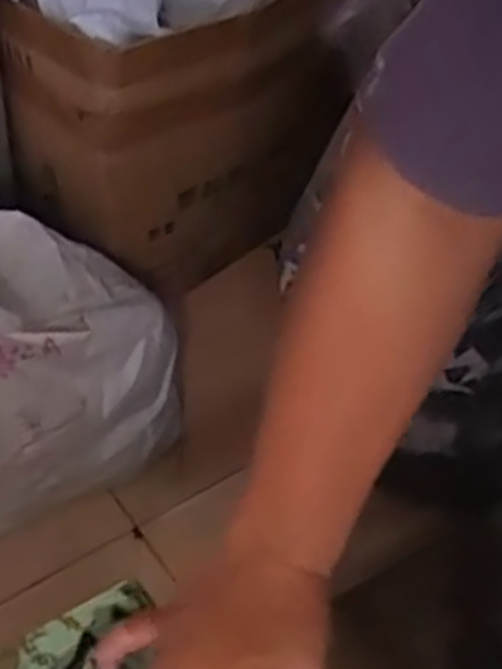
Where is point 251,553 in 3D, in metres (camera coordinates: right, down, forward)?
(-0.001, 0.116, 0.490)

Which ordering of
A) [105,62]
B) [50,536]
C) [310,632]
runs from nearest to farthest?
[310,632] → [105,62] → [50,536]

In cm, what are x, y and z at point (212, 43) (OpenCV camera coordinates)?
(-5.6, -40.5, 131.1)

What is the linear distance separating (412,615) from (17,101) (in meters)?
0.96

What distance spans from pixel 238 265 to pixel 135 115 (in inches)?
22.37

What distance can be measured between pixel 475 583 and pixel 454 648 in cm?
10.0

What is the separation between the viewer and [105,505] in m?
1.47

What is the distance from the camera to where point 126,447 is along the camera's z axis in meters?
1.44

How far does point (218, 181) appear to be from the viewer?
1.54m

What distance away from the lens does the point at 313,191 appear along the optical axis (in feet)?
3.67

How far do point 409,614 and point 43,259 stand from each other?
2.361ft

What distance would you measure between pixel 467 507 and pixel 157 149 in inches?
27.15

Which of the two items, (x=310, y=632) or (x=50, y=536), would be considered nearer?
(x=310, y=632)

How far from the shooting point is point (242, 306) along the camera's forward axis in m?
1.96

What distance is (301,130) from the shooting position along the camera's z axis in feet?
5.05

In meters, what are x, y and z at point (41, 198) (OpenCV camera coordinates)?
(-0.348, -0.225, 1.513)

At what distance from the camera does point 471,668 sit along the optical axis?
1.25 meters

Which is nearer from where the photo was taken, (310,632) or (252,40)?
(310,632)

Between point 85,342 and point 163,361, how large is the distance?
9.22 inches

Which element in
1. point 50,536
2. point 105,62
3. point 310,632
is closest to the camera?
point 310,632

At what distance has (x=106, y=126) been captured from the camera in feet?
4.32

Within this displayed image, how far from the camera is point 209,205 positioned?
158.6 cm

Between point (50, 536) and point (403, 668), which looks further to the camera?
point (50, 536)
